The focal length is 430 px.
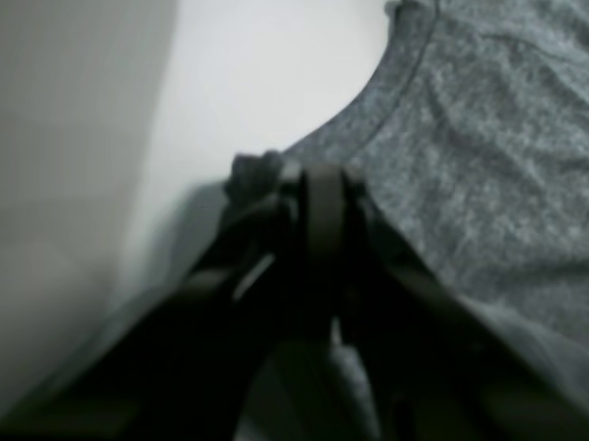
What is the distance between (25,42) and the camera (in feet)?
0.539

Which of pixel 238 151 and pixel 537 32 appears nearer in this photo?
pixel 238 151

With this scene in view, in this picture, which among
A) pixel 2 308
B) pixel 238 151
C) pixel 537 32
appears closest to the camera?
pixel 2 308

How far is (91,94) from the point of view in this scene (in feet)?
0.535

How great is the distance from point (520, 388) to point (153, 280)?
0.386 feet

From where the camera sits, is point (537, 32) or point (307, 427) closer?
point (307, 427)

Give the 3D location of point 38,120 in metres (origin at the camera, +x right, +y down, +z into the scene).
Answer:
(-0.091, -0.036, 0.155)

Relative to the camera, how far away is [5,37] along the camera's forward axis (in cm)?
16.3

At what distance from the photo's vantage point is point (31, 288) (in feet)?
0.445

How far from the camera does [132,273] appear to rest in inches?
5.66

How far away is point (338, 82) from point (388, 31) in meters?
0.046

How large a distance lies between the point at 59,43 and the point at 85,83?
20 mm

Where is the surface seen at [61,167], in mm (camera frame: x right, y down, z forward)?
(-80, -18, 151)

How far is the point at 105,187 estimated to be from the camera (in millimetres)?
152

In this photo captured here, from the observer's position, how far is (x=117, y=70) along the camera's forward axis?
0.556 ft

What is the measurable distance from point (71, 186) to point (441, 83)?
164mm

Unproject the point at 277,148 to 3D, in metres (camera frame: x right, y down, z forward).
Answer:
(-0.006, -0.029, 0.174)

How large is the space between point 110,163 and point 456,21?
0.177 m

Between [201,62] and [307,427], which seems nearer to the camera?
[307,427]

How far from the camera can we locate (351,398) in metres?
0.136

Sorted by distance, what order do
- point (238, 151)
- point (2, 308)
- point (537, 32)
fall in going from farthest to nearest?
point (537, 32), point (238, 151), point (2, 308)

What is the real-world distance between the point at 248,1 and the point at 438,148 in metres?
0.110

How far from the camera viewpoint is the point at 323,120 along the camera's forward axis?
0.184m
